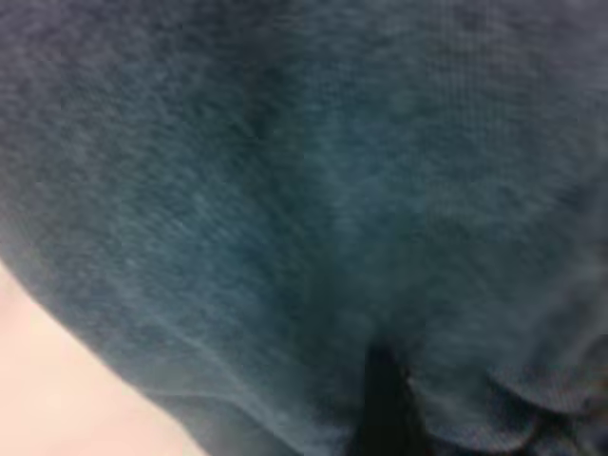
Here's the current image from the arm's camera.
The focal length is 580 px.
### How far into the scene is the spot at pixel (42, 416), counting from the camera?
22.6 centimeters

